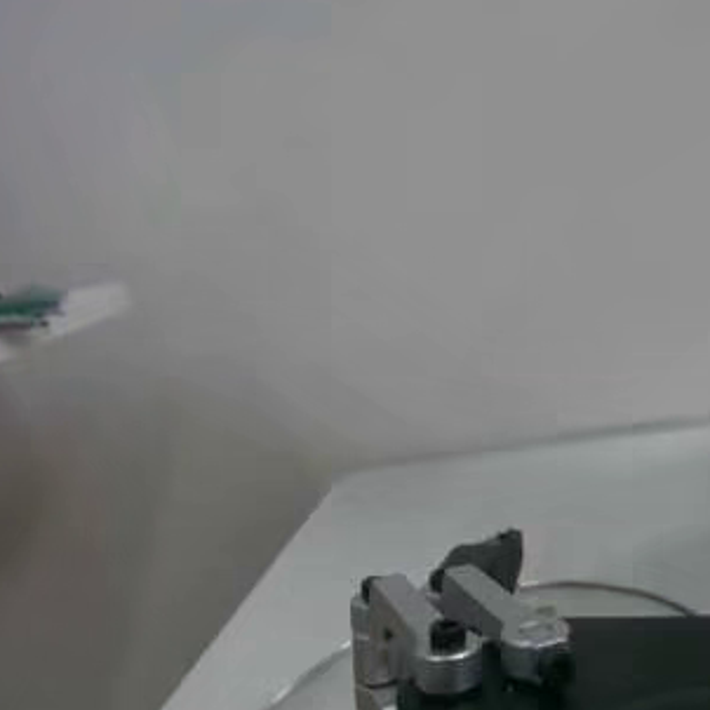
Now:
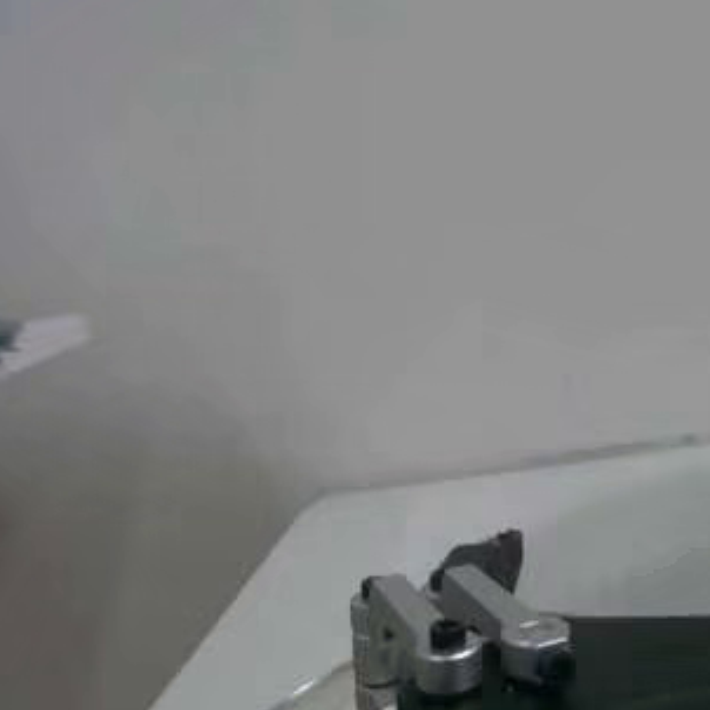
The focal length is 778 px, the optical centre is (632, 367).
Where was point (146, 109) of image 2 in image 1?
[186, 81]
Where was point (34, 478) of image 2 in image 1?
[74, 446]
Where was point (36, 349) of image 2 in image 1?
[79, 314]
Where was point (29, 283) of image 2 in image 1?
[71, 253]
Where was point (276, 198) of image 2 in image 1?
[312, 171]
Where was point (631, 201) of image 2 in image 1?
[664, 176]
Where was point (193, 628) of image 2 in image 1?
[226, 597]
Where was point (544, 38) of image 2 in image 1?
[580, 11]
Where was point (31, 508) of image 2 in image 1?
[71, 476]
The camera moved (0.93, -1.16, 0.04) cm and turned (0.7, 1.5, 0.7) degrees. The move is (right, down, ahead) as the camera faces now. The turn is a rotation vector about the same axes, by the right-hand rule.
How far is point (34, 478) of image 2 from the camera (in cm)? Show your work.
In image 1: (74, 446)
Lens distortion: too large to triangulate
Depth ≈ 70.2 cm
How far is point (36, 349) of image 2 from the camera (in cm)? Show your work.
In image 1: (79, 314)
Lens distortion: too large to triangulate
Depth ≈ 48.9 cm
